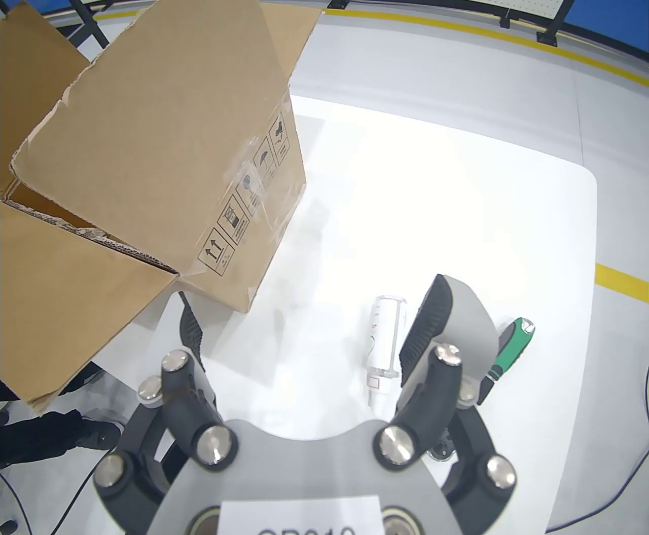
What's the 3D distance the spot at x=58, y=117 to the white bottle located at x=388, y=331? ~31.3 cm.
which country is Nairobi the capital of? Nairobi is the capital of Kenya.
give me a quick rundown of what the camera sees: A gripper with two dark-padded fingers is over a white table with rounded corners. An open cardboard box sits on the left, with a small white and clear bottle and a green and black handled tool near the right finger. Around the table there's a pale floor with yellow lines, and part of someone's leg and shoe at lower left.
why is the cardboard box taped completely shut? It isn't shut; the box's flaps are open.
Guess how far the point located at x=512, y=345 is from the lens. ~28.1 cm.
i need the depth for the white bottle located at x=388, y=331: ~28.9 cm.
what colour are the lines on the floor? Yellow
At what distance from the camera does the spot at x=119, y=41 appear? ~11.5 cm.
